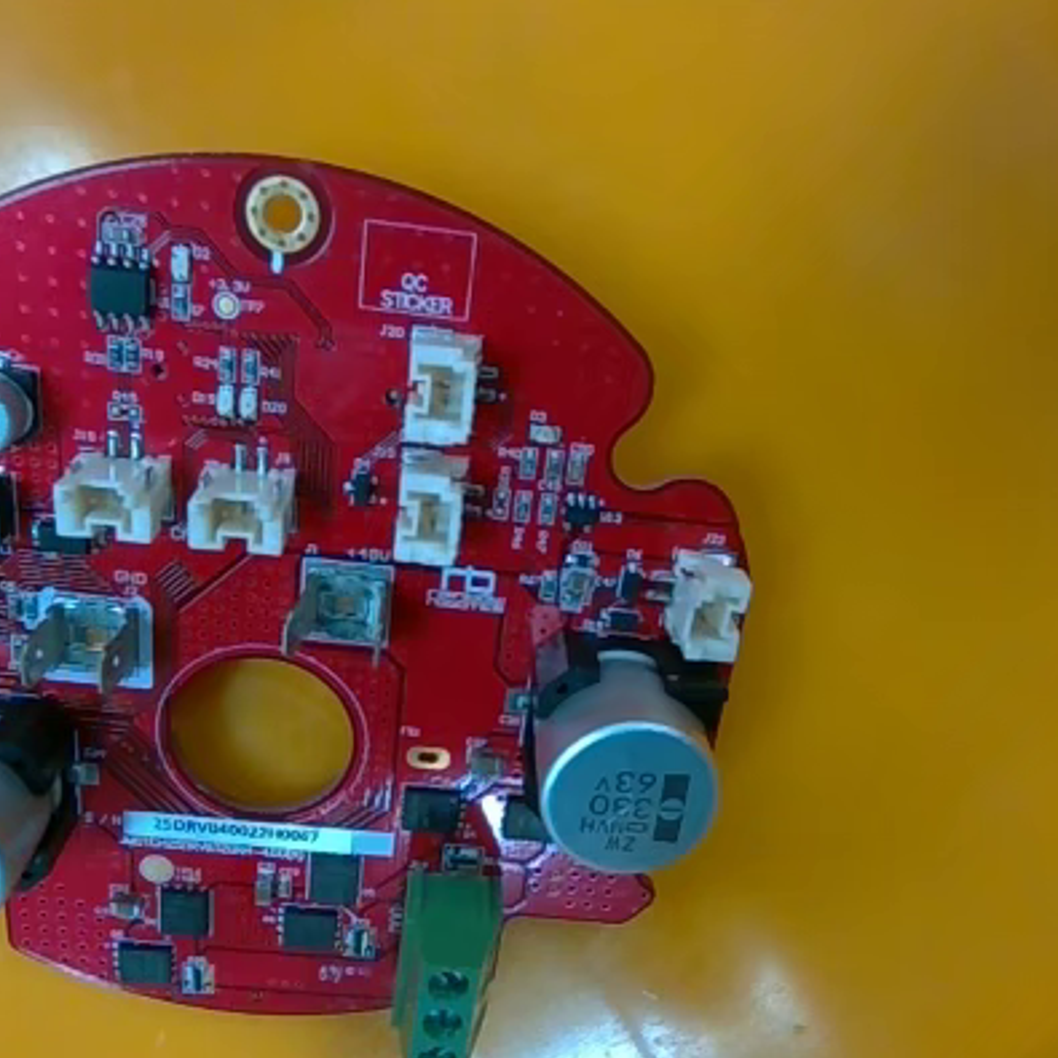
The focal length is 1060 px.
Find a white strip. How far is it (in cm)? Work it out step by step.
Location: (132, 828)
Edges: (125, 828), (394, 847)
Size in the image = sqrt((394 - 125)^2 + (847 - 828)^2) = 270 px
Physical size: about 2.8 cm
Depth = focal length * physical size / size in the image = 1060 * 2.8 / 270 = 11.0 cm
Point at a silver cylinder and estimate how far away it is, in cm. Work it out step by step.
Location: (622, 767)
Edges: (558, 708), (693, 843)
Size in the image = sqrt((693 - 558)^2 + (843 - 708)^2) = 191 px
Physical size: about 1.7 cm
Depth = focal length * physical size / size in the image = 1060 * 1.7 / 191 = 9.4 cm
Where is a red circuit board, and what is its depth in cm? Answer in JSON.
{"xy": [328, 346], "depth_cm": 9.0}
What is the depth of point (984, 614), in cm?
11.4
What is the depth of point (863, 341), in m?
0.106
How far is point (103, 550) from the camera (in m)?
0.096
